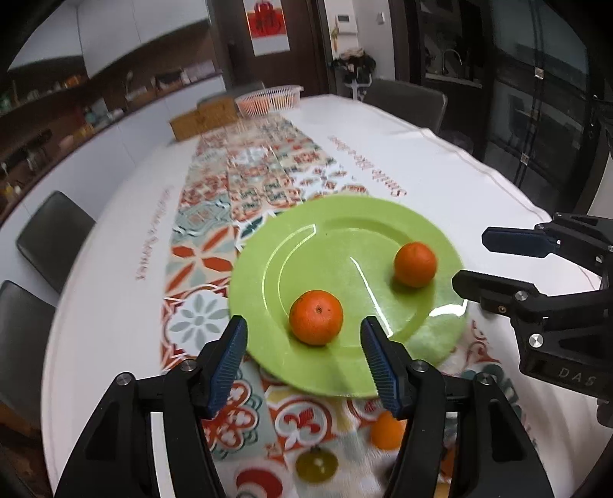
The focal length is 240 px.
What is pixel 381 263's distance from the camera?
22.2cm

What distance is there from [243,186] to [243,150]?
0.186 m

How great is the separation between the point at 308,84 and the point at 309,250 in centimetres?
230.8

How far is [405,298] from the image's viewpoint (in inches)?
7.56

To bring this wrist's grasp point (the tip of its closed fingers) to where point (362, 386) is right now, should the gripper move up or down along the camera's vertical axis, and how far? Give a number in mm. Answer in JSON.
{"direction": "down", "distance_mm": 50}

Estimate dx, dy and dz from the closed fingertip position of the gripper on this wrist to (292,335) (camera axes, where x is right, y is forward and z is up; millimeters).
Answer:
(-9, 48, -25)

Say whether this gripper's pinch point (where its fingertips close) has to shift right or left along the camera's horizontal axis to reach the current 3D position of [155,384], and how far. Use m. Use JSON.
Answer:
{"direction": "left", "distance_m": 0.055}

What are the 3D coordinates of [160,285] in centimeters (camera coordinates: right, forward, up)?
(-17.7, 25.2, -3.1)

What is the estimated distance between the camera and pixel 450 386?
0.065m

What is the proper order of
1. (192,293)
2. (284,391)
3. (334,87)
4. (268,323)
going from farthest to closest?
1. (334,87)
2. (192,293)
3. (268,323)
4. (284,391)

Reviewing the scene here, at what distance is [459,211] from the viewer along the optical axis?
26.6cm

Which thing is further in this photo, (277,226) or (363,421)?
(277,226)

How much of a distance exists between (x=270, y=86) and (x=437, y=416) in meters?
2.407

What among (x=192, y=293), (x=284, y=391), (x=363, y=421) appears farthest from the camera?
(x=192, y=293)

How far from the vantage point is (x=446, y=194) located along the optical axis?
29.3 centimetres

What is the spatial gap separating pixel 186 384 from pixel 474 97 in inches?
107.41

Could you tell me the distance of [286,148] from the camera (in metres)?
0.463

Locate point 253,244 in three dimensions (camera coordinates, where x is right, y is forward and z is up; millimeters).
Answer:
(-52, 241, 17)

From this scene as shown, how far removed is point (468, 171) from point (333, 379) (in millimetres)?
421

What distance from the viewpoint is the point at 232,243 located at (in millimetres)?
281

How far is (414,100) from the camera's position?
50.0 centimetres

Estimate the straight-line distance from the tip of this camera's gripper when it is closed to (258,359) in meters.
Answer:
0.058

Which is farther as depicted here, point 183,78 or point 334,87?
point 334,87

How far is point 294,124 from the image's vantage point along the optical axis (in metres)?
0.589

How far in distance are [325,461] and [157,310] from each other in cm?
22.7

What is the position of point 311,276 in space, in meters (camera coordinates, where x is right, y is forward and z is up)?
(0.007, 0.223, -0.015)

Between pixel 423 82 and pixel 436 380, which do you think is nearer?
pixel 436 380
